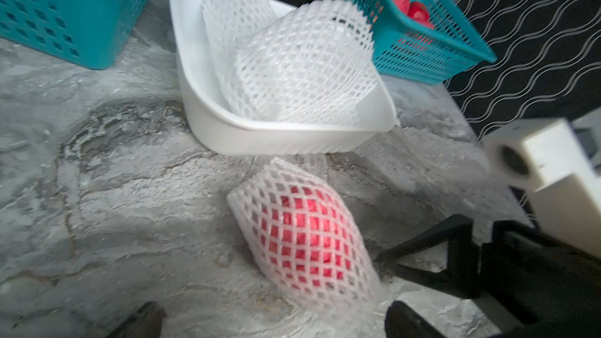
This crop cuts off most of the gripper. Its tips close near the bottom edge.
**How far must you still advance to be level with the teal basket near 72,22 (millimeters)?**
136 millimeters

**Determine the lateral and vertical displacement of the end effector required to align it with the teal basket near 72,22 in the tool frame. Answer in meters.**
0.145 meters left / 0.110 meters up

